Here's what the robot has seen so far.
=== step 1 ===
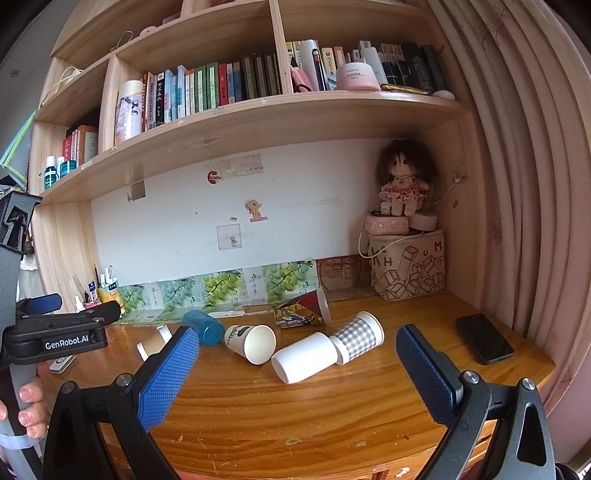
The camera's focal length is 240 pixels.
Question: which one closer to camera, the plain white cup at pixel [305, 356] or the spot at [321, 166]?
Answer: The plain white cup at pixel [305, 356] is in front.

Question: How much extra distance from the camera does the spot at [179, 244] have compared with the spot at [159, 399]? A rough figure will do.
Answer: 61 centimeters, approximately.

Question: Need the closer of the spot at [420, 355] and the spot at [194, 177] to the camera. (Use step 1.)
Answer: The spot at [420, 355] sits closer.

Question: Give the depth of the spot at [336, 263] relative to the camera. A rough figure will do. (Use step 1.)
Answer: Approximately 69 centimeters.

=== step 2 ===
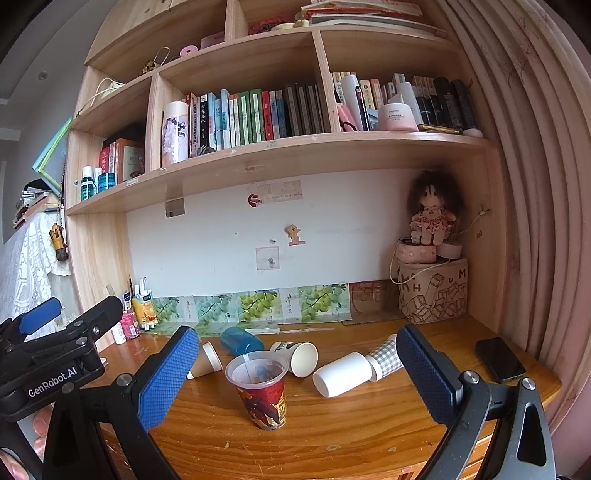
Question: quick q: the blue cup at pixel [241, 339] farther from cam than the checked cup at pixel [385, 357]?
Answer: yes

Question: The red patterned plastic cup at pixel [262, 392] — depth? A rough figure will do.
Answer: Its depth is about 26 centimeters.

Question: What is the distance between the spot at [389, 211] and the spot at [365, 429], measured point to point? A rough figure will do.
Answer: That's roughly 59 centimeters.

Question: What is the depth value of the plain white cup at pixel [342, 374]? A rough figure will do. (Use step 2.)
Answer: Maybe 34 centimeters.

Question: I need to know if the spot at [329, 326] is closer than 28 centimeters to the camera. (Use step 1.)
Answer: no

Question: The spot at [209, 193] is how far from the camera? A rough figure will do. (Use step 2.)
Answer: Around 72 centimeters.

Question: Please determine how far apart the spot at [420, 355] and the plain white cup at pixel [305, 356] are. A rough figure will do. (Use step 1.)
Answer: My estimate is 28 centimeters.

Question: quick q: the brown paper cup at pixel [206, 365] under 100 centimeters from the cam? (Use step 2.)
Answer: yes

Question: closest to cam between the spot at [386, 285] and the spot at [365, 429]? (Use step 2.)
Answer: That would be the spot at [365, 429].

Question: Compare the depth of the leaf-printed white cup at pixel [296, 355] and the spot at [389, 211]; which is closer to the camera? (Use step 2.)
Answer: The leaf-printed white cup at pixel [296, 355], it seems.

